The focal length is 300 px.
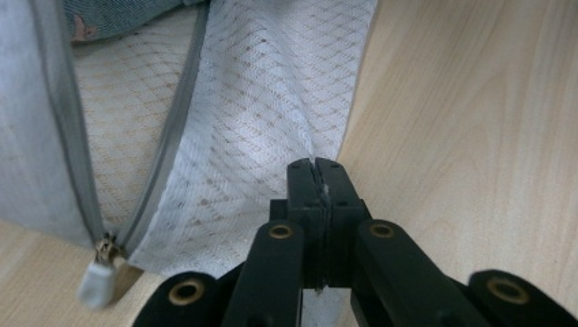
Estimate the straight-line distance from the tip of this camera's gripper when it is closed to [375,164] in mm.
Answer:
25

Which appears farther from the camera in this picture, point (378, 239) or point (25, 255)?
point (25, 255)

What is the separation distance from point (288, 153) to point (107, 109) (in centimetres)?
8.1

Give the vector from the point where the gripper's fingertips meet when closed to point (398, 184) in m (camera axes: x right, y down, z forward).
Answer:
(0.032, 0.002, 0.001)

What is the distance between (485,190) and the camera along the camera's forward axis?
115mm

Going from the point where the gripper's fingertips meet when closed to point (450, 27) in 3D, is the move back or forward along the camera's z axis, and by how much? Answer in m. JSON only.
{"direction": "forward", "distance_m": 0.026}

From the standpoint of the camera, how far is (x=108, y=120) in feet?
0.394

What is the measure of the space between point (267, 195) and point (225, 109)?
0.036 meters

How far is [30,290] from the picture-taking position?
9.9 cm

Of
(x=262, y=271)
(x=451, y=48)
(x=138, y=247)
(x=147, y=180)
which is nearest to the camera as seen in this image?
(x=262, y=271)

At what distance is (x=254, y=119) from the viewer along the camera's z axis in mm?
103

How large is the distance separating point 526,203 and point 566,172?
0.024 meters

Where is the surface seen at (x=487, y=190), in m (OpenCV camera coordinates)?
(0.079, 0.011, 0.116)

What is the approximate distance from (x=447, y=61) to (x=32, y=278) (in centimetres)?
18.4

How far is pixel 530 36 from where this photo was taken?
140 mm

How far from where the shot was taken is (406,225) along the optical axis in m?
0.109

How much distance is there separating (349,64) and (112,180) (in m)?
0.108

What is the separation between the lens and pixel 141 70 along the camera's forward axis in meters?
0.127

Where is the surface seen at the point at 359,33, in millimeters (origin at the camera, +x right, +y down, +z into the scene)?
(33, -59, 135)

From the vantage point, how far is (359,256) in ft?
0.214

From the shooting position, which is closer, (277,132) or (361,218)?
(361,218)

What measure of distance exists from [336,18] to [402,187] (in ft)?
0.273

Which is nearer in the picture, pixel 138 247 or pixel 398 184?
pixel 138 247

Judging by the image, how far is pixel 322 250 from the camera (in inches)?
3.00

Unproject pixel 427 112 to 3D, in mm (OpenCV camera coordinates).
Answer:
(59, -21, 124)

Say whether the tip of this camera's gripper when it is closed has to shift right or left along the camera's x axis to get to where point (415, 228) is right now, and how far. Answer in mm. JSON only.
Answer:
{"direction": "right", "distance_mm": 37}

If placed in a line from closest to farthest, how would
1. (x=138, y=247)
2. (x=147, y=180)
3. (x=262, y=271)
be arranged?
1. (x=262, y=271)
2. (x=138, y=247)
3. (x=147, y=180)
